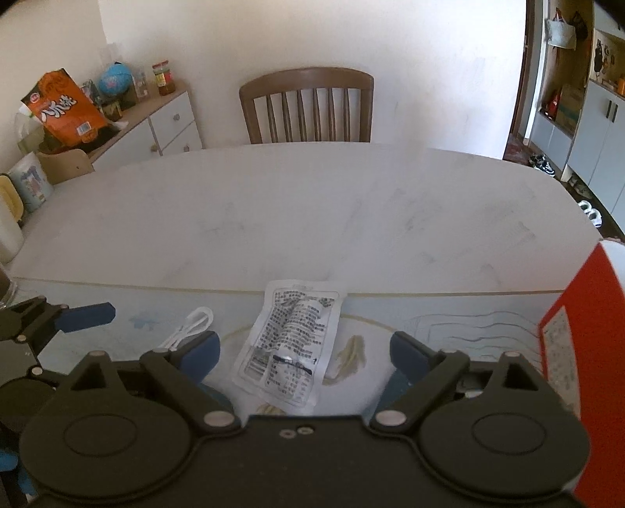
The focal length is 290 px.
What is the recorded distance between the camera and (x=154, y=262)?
0.296 metres

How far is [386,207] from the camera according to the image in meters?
0.322

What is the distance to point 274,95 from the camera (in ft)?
2.866

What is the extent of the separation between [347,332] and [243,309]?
92mm

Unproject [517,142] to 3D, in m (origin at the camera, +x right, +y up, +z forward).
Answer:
(2.059, 1.211, 2.095)

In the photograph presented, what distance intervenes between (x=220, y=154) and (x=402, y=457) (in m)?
0.489

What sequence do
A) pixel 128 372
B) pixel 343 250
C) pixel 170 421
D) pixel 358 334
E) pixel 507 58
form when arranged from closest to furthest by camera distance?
1. pixel 170 421
2. pixel 128 372
3. pixel 358 334
4. pixel 343 250
5. pixel 507 58

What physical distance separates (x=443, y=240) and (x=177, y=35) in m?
1.129

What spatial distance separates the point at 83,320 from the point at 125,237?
0.193 meters

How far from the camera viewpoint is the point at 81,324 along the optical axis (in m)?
0.170

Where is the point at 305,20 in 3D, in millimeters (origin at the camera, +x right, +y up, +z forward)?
(-6, 821, 708)

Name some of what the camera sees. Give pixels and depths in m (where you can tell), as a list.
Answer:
- white table (313, 215): 0.321 m
- packet (291, 344): 0.204 m
- cable (190, 326)
- orange bag (63, 108)
- wooden chair (307, 79): 0.826 m

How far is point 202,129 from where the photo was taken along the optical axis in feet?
3.448

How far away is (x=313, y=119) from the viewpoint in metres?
0.960

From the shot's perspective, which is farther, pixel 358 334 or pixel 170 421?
pixel 358 334

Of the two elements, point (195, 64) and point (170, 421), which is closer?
point (170, 421)

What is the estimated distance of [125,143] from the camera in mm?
627

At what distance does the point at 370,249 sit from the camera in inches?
11.05
